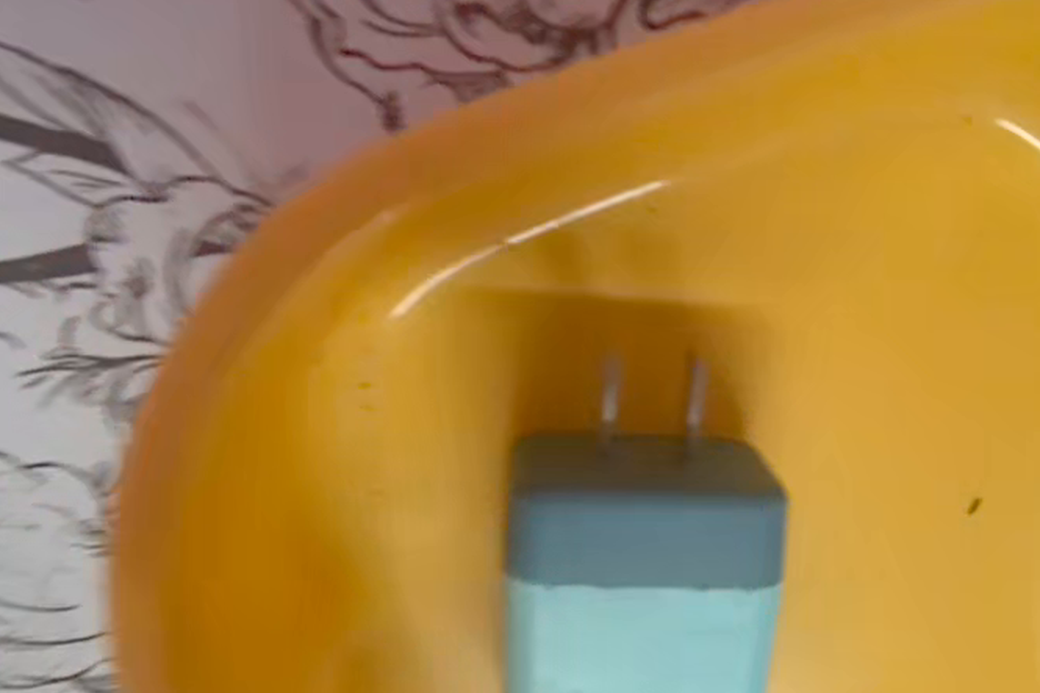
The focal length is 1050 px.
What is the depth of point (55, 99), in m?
0.153
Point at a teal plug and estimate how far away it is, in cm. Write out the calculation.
Position in the image: (646, 523)
Edges: (505, 568), (782, 574)
Span in the image = √((782 − 505)² + (574 − 568)²) = 277 px
True span ≈ 4.1 cm
Depth = focal length × true span / span in the image = 1050 × 4.1 / 277 = 15.5 cm
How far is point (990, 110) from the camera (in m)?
0.171
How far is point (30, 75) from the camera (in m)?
0.151
